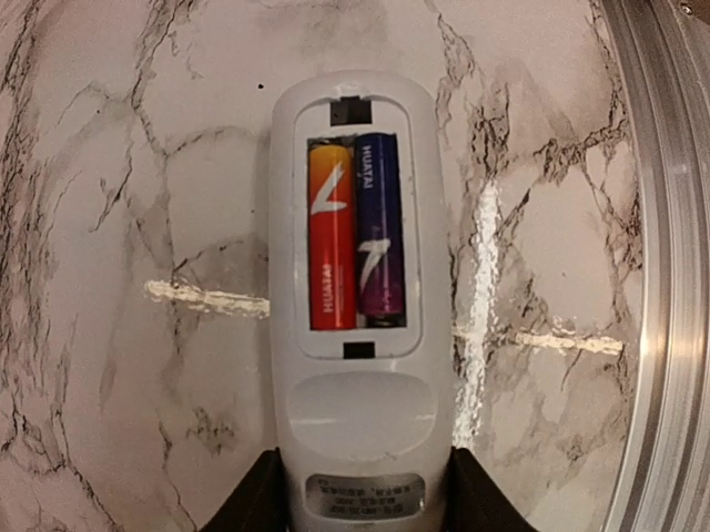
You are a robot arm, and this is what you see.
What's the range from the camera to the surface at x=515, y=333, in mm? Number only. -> 111
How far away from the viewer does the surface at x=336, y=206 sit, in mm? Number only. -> 82
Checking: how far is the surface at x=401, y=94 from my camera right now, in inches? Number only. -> 3.4
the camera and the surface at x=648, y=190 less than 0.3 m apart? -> Yes.
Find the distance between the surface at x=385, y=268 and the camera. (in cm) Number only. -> 8.0
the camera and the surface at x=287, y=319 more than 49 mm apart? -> Yes.
